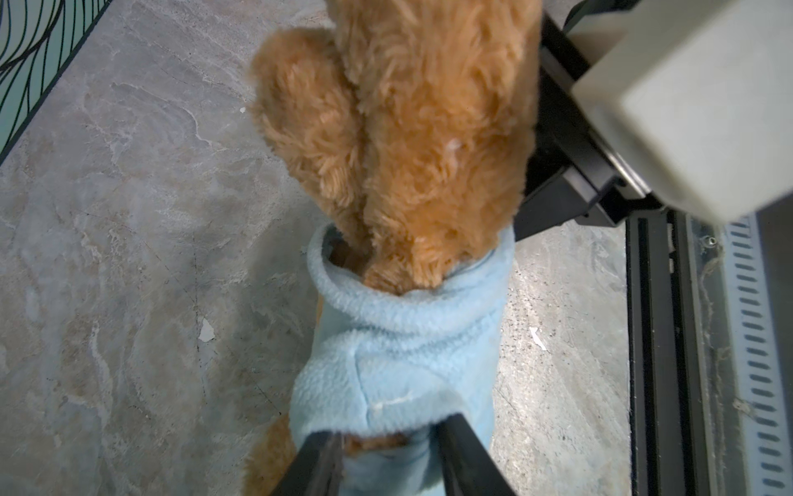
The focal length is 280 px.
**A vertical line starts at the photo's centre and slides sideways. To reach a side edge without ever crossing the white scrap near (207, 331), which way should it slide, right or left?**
right

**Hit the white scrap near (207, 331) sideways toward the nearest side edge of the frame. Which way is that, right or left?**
left

